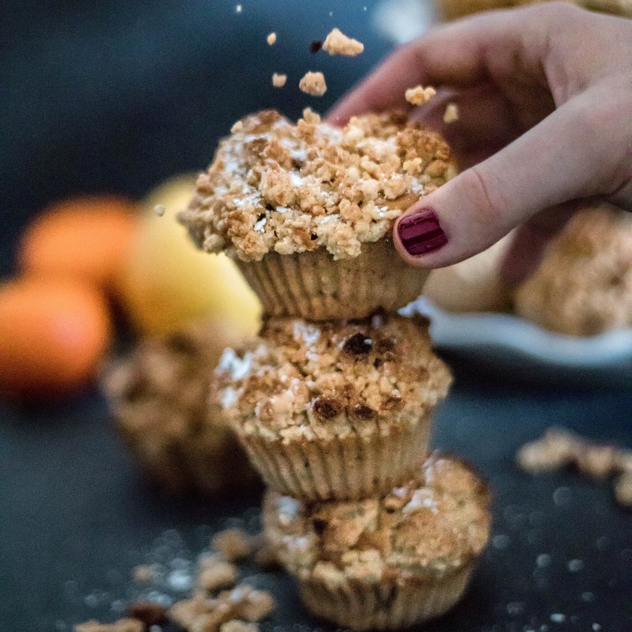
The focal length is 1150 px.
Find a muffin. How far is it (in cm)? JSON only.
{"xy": [319, 208], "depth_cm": 29.3}
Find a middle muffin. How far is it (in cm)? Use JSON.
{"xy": [335, 402], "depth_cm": 30.3}
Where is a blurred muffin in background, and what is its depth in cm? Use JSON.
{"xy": [178, 411], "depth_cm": 40.9}
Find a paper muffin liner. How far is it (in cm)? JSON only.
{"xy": [340, 461], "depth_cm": 31.4}
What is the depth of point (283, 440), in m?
0.31
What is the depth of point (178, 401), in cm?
41.1
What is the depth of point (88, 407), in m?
0.52
